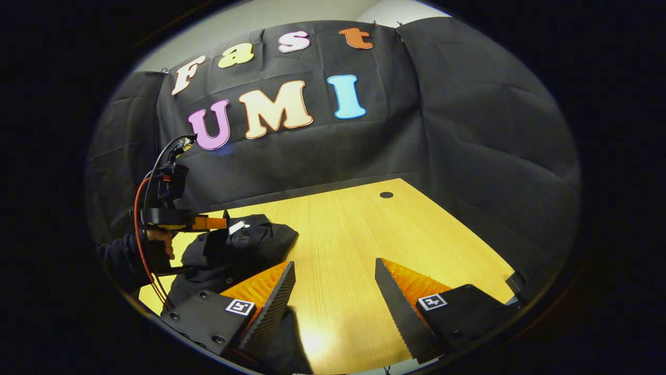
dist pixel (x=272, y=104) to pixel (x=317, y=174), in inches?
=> About 19.1in.
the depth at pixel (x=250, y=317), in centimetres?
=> About 6.1cm.
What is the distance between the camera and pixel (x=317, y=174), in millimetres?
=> About 897mm.
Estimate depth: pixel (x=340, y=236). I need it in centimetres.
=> About 44.8cm.
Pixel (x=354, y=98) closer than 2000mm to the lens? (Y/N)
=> Y.
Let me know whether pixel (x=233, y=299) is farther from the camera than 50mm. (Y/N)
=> Y.
